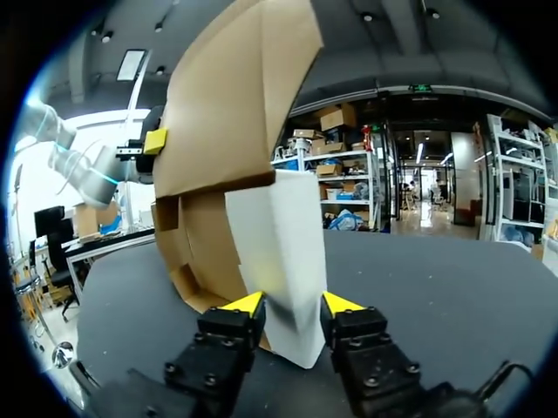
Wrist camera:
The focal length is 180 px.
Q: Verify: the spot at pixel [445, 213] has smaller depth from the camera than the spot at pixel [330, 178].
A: No.
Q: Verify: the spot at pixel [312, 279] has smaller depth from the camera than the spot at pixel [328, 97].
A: Yes.
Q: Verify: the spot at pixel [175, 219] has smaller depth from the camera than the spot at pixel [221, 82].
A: No.
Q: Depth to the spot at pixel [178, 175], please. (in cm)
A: 12.7
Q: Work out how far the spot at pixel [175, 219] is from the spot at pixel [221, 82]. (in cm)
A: 18.7
